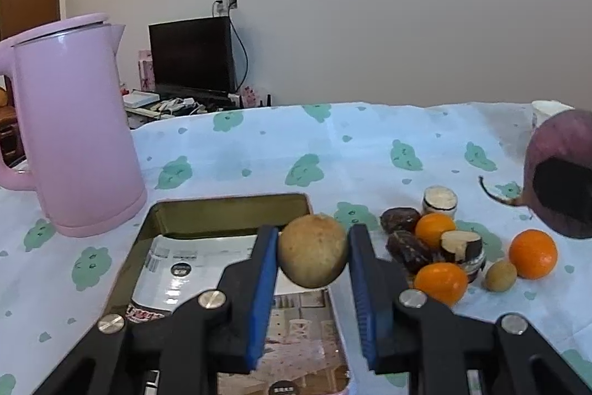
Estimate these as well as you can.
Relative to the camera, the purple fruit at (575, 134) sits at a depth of 9.2 cm.
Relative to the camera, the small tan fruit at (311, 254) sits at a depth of 10.4 cm.
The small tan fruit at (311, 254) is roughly 2.3 cm across.
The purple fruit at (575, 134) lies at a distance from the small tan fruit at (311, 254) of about 10.1 cm.
